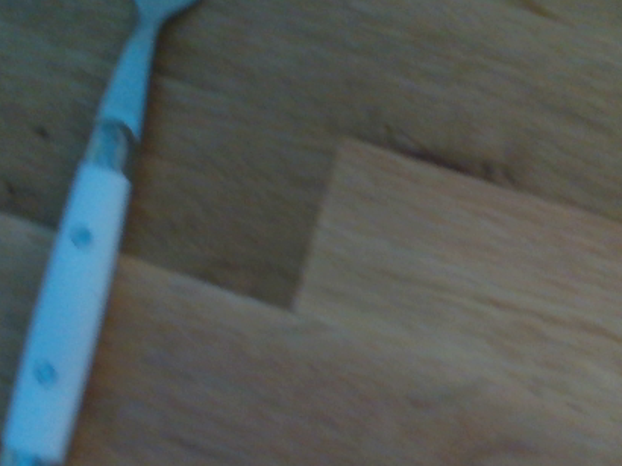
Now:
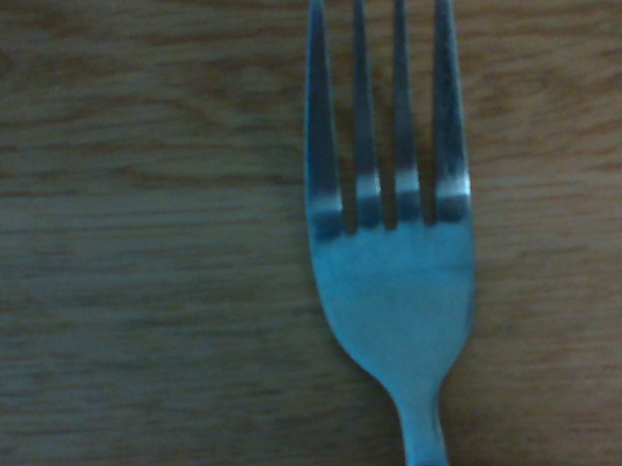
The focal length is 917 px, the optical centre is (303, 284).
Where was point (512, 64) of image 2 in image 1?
out of view
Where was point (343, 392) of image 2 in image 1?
[120, 7]
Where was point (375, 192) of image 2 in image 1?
out of view
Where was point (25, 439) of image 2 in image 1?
out of view
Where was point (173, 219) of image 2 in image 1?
out of view
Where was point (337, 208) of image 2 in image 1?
out of view
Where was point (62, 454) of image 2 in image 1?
out of view
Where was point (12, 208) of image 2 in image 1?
out of view
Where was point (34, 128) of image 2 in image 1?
out of view
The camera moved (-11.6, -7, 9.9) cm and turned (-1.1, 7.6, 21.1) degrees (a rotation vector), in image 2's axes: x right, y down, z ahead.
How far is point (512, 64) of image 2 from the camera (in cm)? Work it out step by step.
In image 1: out of view, so can't triangulate
Estimated depth ≈ 15.8 cm
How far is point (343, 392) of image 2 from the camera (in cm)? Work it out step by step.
In image 1: (120, 7)
Lens distortion: small
Corrected for the turn = (120, 7) rotated by (1.1, -7.6, -21.1) degrees = (-106, 87)
Parallax in x = -106 − 343 = -449 px
Pixels from centre = -106 − 303 = -409 px
Depth = (focal length × move right − pixels from centre × move ahead) / parallax = (917 × (-11.6) − (-409) × 9.9) / (-449) = (-10637.2 − (-4049.1)) / (-449) = -6588.1 / (-449) = 14.7 cm
